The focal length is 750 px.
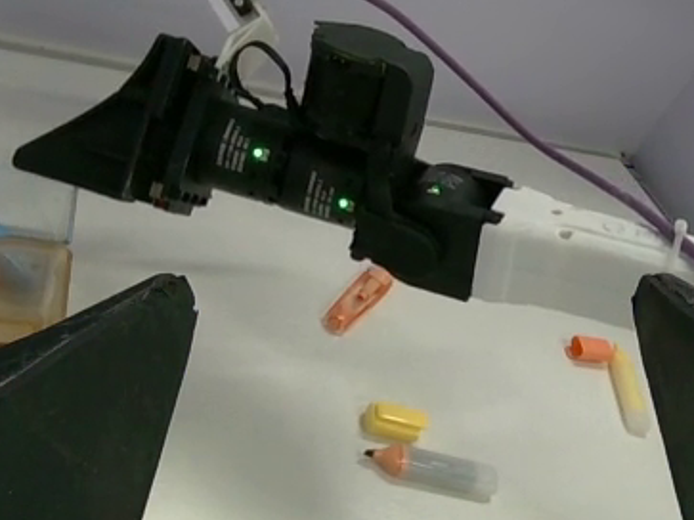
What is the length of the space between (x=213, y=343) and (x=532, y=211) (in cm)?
25.7

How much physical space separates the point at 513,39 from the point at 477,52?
0.163ft

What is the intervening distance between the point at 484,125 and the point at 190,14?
0.417 metres

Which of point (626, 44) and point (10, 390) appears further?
point (626, 44)

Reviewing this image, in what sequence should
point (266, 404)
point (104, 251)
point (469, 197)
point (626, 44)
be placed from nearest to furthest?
point (469, 197)
point (266, 404)
point (104, 251)
point (626, 44)

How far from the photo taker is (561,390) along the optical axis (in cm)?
66.0

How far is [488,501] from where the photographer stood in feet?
1.794

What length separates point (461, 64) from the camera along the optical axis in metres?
0.910

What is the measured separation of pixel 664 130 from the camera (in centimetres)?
108.4

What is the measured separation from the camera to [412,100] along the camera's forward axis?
40.6 centimetres

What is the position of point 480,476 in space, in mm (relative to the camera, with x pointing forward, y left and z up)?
(549, -98, -158)

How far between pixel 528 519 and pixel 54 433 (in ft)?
1.651

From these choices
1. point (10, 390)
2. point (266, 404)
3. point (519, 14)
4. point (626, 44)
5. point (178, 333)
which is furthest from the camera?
point (626, 44)

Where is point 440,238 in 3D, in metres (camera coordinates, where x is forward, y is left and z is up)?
(0.422, -0.054, 0.013)

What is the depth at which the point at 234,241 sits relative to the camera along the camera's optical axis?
63.8 cm

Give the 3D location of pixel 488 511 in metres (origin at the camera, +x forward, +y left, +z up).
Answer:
(0.541, -0.102, -0.180)

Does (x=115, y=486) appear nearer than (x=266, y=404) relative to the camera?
Yes

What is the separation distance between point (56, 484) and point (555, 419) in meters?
0.578

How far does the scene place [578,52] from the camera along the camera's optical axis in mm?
952

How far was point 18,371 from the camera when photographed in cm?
10.1

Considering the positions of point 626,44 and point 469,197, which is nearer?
point 469,197

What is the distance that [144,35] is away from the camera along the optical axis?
30.88 inches

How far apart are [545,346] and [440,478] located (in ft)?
0.700
